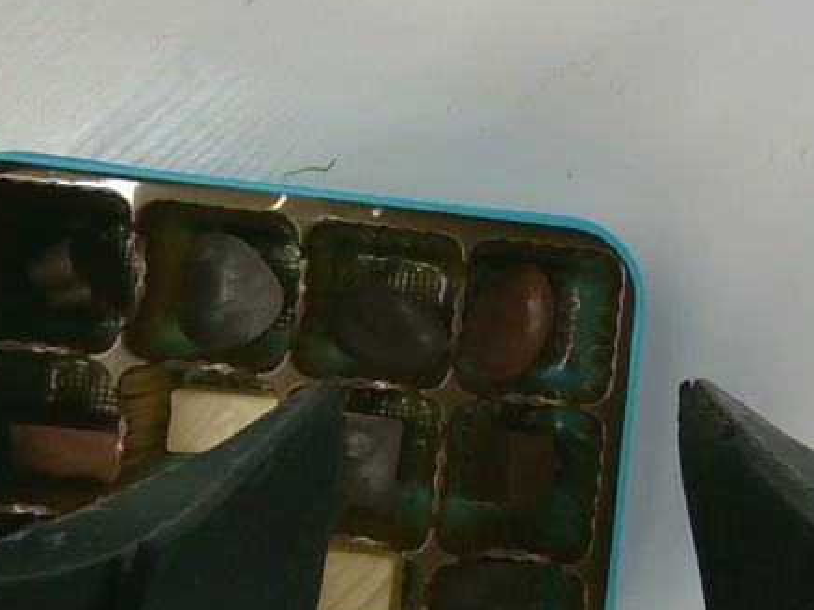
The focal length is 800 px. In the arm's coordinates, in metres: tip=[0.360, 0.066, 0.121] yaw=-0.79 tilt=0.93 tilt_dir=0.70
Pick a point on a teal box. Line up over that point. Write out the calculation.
Teal box: pixel (49, 301)
Spot straight below the gripper: (485, 377)
Offset right in the picture: about -0.115 m
Offset up in the picture: about 0.020 m
Picture right, in the arm's axes = (cos(yaw), sin(yaw)) = (cos(-0.79), sin(-0.79)) = (0.704, -0.710)
Picture up, in the arm's axes = (-sin(yaw), cos(yaw)) = (0.710, 0.704)
Move = offset right * picture right + offset up * picture up = -0.115 * (0.704, -0.710) + 0.020 * (0.710, 0.704) = (-0.067, 0.096) m
Target = tip + move = (0.360, 0.066) + (-0.067, 0.096) = (0.293, 0.162) m
Distance to move = sqrt((-0.067)^2 + 0.096^2) = 0.117 m
Lined up to begin with (within 0.02 m)? 0.117 >= 0.02, so no
